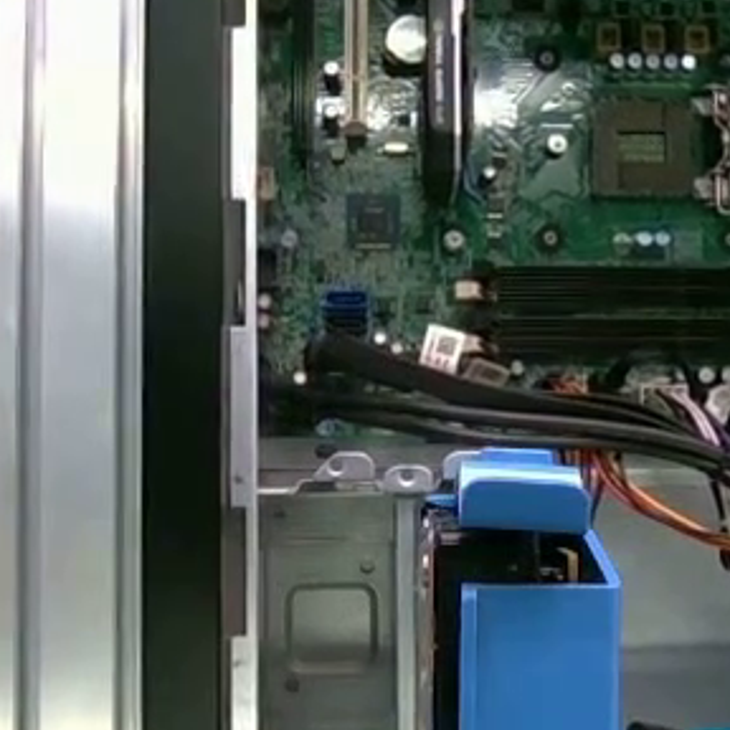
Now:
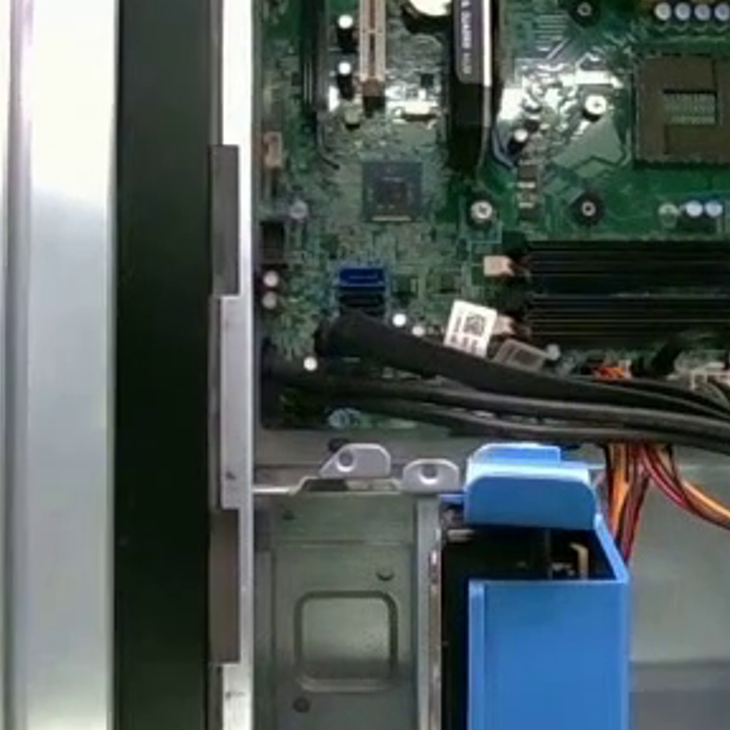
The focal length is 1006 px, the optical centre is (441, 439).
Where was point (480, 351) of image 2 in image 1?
[451, 368]
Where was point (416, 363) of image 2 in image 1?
[396, 379]
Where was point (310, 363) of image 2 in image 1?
[299, 377]
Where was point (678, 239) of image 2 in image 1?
[630, 265]
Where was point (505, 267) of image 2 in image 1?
[474, 291]
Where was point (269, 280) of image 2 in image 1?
[263, 302]
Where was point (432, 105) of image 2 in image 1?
[409, 143]
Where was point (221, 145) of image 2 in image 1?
[230, 199]
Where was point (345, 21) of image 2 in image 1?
[332, 68]
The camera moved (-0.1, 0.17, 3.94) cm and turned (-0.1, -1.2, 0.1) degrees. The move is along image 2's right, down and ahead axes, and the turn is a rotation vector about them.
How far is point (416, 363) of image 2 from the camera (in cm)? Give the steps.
Match in image 1: (396, 379)
Lens distortion: small
Without the rotation = (396, 379) rotated by (0.1, 1.2, -0.1) degrees = (417, 377)
Disparity in y = 377 - 363 = 14 px
Pixels from centre = 377 - 439 = -62 px
Depth = (focal length * move down - pixels from centre * move ahead) / disparity = (1006 * 0.17 - (-62) * 3.94) / 14 = (171.02 - (-244.28)) / 14 = 415.3 / 14 = 29.7 cm
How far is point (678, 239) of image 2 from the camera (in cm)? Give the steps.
Match in image 1: (630, 265)
Lens distortion: small
Without the rotation = (630, 265) rotated by (0.1, 1.2, -0.1) degrees = (652, 262)
Disparity in x = 652 - 678 = -26 px
Pixels from centre = 652 - 441 = 211 px
Depth = (focal length * move right - pixels from centre * move ahead) / disparity = (1006 * (-0.1) - 211 * 3.94) / (-26) = (-100.6 - 831.34) / (-26) = -931.94 / (-26) = 35.8 cm
